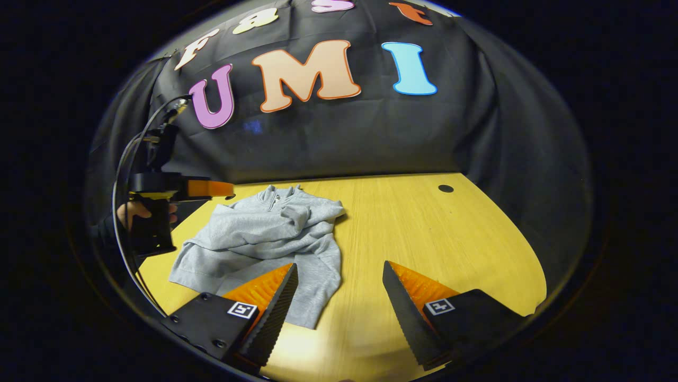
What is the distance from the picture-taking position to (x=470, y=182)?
52.5 centimetres

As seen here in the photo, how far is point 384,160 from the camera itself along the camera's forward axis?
62.1 centimetres

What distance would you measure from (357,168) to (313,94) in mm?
367

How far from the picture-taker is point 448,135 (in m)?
0.524

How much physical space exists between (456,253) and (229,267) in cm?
49.8

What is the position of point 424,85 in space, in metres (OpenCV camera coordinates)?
(0.307, -0.454, 0.437)

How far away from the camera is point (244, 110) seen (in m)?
0.521

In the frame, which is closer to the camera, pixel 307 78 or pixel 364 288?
pixel 364 288

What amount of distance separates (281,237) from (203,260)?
0.251 metres

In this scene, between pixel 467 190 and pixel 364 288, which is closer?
pixel 364 288

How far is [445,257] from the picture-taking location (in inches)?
10.75

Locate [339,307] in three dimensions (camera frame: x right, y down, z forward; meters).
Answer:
(-0.001, 0.207, 0.219)

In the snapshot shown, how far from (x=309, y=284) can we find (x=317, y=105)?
0.601 meters

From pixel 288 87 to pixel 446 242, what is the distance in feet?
2.361

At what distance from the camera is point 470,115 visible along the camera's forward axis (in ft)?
1.510

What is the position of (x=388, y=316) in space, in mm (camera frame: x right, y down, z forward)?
(75, 213, 191)

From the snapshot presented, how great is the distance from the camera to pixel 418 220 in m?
0.396

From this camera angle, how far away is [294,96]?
19.62 inches

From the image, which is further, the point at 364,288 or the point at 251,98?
the point at 251,98

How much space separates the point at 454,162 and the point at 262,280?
2.500ft

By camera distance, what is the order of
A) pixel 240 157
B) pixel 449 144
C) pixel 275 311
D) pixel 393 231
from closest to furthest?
pixel 275 311 → pixel 393 231 → pixel 449 144 → pixel 240 157

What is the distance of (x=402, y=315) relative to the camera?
7.9cm

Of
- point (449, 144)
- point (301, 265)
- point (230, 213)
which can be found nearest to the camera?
point (301, 265)
